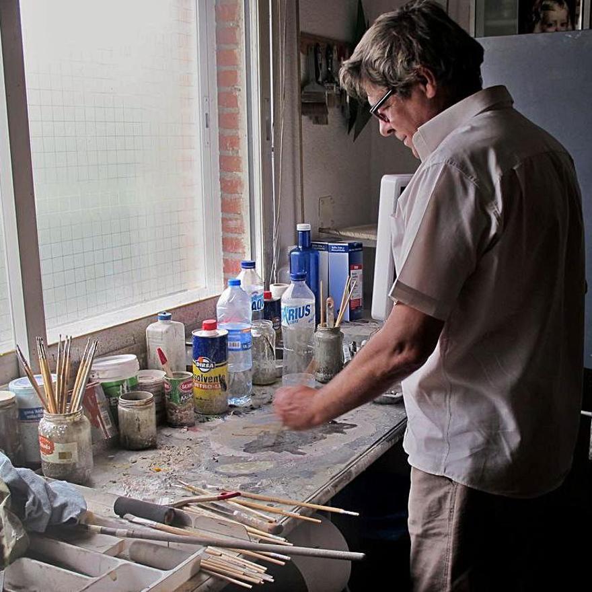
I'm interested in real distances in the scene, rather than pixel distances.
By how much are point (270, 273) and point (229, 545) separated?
59.5 inches

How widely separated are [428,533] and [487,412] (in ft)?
0.98

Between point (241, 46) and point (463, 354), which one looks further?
point (241, 46)

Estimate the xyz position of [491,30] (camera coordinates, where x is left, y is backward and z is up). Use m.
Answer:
(-0.78, -3.04, 1.07)

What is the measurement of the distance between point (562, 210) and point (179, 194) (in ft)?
4.34

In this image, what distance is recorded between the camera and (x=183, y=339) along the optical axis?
6.84 feet

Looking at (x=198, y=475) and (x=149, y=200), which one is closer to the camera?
(x=198, y=475)

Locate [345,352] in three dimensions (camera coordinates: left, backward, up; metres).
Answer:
(-0.15, -2.33, -0.17)

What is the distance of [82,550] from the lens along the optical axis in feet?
4.19

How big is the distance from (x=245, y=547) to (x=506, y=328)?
602 millimetres

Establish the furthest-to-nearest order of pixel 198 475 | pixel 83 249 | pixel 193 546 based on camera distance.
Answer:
pixel 83 249, pixel 198 475, pixel 193 546

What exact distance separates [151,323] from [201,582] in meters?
1.02

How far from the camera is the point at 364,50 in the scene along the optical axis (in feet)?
5.00

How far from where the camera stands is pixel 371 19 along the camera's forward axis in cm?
317

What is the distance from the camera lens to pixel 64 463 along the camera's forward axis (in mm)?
1526

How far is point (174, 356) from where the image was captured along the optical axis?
205 centimetres

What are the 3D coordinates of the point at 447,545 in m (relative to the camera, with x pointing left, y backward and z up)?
(-0.30, -1.49, -0.49)

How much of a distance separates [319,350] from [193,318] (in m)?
0.45

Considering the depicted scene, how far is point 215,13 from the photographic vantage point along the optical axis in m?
2.44

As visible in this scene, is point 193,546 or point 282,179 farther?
point 282,179

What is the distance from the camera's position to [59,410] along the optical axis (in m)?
1.53

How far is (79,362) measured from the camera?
73.6 inches

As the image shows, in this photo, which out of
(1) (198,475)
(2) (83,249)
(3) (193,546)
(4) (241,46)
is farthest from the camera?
(4) (241,46)
